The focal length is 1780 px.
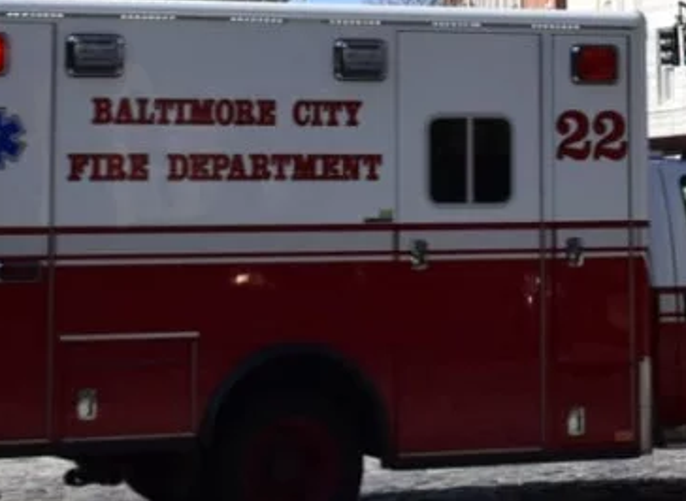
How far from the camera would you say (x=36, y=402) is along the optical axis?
9.83 metres

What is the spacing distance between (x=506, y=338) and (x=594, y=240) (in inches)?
31.9

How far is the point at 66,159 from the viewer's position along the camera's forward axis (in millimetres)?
9856

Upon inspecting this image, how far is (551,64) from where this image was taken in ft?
34.9

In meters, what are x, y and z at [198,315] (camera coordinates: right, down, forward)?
(-0.81, 0.37, 10.07)

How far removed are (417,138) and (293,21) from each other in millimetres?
990

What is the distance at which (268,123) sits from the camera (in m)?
10.2

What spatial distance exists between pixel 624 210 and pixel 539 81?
95cm

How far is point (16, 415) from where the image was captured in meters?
9.81

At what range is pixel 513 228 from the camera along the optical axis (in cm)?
1058

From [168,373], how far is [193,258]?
26.0 inches

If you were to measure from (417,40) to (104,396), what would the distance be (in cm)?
273

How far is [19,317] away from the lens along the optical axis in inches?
386

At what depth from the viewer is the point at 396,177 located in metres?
10.3

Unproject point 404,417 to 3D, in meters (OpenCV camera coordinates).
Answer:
(0.36, 0.97, 10.40)

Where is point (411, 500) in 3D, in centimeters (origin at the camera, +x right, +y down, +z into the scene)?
(49, 178, 1269)

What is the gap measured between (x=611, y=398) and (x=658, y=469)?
3.63m

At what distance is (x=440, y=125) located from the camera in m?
10.4
